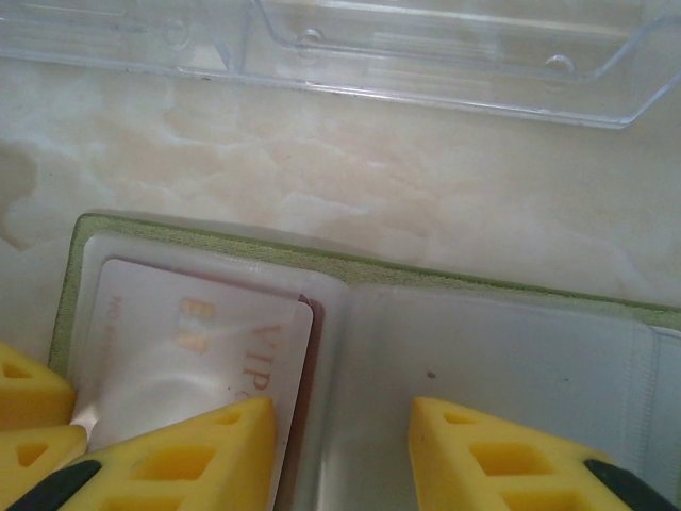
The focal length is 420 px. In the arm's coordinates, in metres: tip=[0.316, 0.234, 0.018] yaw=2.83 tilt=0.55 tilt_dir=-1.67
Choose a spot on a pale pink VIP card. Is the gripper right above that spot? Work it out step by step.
Pale pink VIP card: pixel (176, 341)
Going straight down, the gripper lands at: (348, 407)
Offset right in the picture ≈ -0.044 m
Offset up in the picture ≈ 0.015 m
Picture right, in the arm's axes = (cos(yaw), sin(yaw)) = (cos(2.83), sin(2.83)) = (-0.952, 0.307)
Picture up, in the arm's axes = (-sin(yaw), cos(yaw)) = (-0.307, -0.952)
Move = offset right · picture right + offset up · picture up = -0.044 · (-0.952, 0.307) + 0.015 · (-0.307, -0.952) = (0.037, -0.028) m
Target = tip + move = (0.316, 0.234) + (0.037, -0.028) = (0.353, 0.206) m
Length of the move = √(0.037² + (-0.028)²) = 0.046 m
Lined up (within 0.02 m)? 0.046 ≥ 0.02, so no
